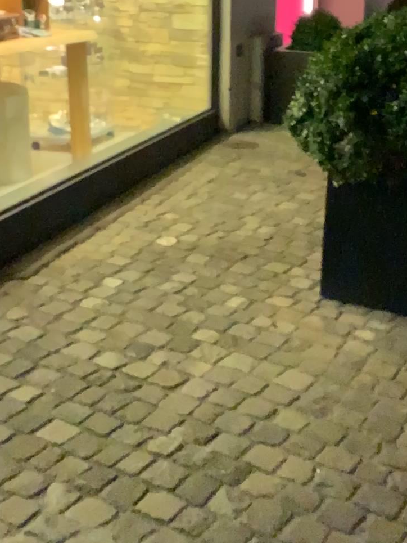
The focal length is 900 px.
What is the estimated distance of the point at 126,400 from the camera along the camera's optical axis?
250 centimetres

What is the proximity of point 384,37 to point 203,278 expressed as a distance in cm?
110

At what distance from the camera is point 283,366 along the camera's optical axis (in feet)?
8.88

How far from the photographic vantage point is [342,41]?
2993 mm

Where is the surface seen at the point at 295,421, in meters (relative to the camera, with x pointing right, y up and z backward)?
(0.25, -0.40, -2.41)

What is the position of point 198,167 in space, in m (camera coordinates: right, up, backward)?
(-0.03, 0.57, -4.93)

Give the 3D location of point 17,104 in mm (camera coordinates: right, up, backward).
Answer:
(-964, 863, -4652)

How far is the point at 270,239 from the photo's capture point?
3.83 metres

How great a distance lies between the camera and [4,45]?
429 centimetres

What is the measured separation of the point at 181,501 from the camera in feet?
6.81

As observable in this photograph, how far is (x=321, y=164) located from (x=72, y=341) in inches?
39.5

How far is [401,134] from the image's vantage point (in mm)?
2699

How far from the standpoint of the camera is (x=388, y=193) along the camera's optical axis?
296cm

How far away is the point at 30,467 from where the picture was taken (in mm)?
2184
